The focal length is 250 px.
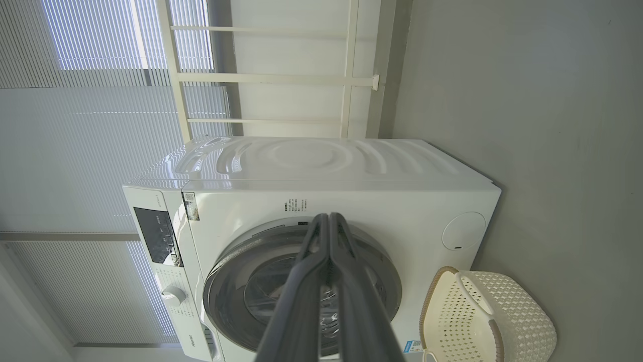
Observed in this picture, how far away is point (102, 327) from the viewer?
1.869 m

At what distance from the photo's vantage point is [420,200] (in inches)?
20.01

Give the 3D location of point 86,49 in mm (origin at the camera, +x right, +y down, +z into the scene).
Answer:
(-1121, -628, 1130)

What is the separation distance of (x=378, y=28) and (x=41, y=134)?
1.833m

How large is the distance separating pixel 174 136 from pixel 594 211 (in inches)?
61.41

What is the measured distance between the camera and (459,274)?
471 mm

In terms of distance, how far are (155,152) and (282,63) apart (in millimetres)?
843

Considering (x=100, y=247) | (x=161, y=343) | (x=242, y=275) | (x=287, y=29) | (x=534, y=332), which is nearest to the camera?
(x=534, y=332)

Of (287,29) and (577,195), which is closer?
(577,195)

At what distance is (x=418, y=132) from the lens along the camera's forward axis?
97.8 cm

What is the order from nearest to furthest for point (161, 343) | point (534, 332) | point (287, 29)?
point (534, 332) → point (287, 29) → point (161, 343)

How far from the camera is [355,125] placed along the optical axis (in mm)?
1327

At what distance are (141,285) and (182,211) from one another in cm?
170.7

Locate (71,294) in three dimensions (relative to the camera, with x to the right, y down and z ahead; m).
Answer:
(-1.805, 0.833, 1.709)

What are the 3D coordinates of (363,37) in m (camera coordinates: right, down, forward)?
(0.204, -0.665, 1.151)

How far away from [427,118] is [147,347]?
2636 mm

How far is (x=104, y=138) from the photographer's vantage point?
1294 mm

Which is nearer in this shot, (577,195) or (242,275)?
(577,195)

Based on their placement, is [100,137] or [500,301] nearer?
[500,301]

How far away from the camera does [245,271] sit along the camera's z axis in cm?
53.9

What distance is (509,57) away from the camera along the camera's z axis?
51.9cm

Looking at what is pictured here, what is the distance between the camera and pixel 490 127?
1.924ft

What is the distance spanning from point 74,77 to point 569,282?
193.4 centimetres
